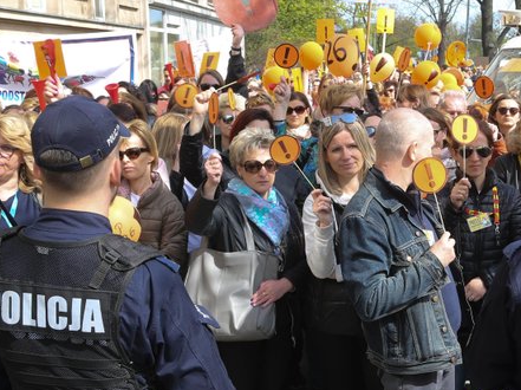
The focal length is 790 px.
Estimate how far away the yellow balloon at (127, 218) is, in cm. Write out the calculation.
Edges: (119, 195), (131, 240)
Actual size ≈ 20.0 cm
Size in pixels = sqrt((131 - 119)^2 + (240 - 195)^2) = 47 px
Distance = focal length * actual size / size in pixels = 790 * 20.0 / 47 = 336.2 cm
